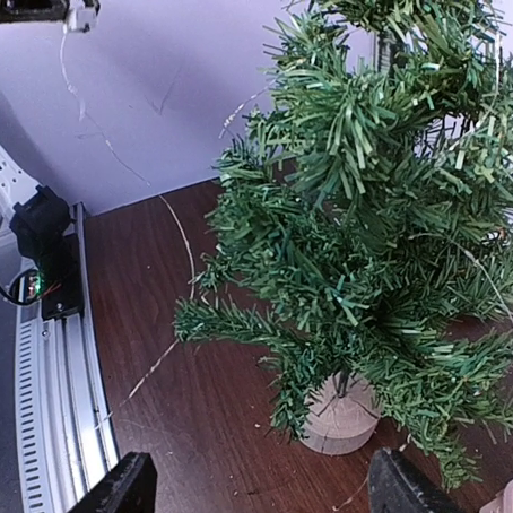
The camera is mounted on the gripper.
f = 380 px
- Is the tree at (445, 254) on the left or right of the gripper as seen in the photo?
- Right.
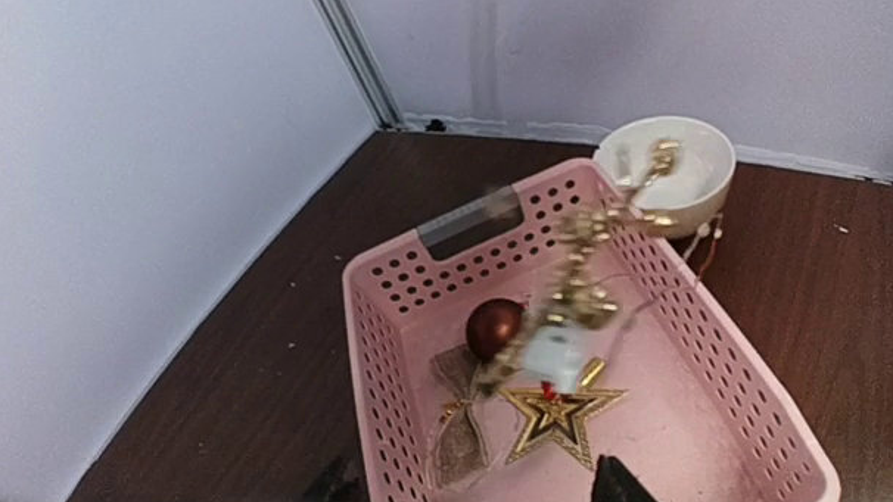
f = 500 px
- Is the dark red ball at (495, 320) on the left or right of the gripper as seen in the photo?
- Right.
